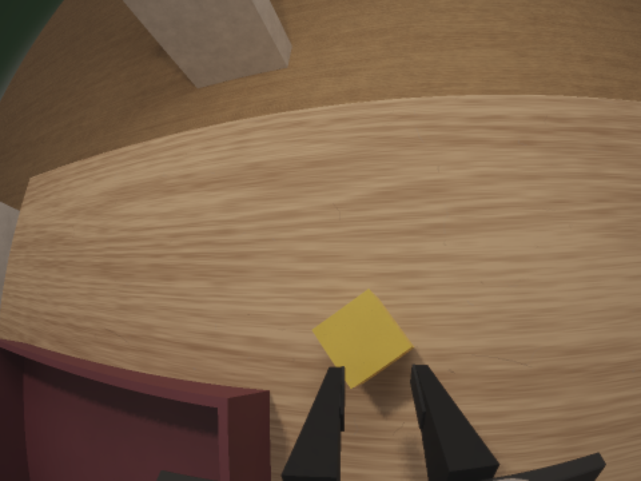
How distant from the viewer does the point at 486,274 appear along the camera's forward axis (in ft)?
0.62

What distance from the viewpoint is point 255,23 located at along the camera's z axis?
3.868 ft

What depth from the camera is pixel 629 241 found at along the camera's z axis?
0.16 m

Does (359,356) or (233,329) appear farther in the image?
(233,329)

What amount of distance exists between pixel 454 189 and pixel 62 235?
0.38 meters

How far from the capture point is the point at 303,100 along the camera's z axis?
4.369 feet

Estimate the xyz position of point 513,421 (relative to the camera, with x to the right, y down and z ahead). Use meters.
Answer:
(0.104, 0.101, 0.159)

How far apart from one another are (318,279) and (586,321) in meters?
0.17

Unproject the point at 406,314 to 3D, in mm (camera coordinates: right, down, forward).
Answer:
(49, 42, 196)

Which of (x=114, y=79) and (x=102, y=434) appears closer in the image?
(x=102, y=434)

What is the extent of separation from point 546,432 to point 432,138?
7.79 inches

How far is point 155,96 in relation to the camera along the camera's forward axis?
5.455 feet

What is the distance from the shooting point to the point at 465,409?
17.0 cm

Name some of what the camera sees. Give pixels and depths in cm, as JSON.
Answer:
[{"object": "block", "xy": [362, 338], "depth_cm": 16.6}]

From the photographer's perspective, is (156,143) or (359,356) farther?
(156,143)

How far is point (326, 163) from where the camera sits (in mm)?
242

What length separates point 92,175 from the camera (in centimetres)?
32.8

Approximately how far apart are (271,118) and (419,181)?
0.422ft
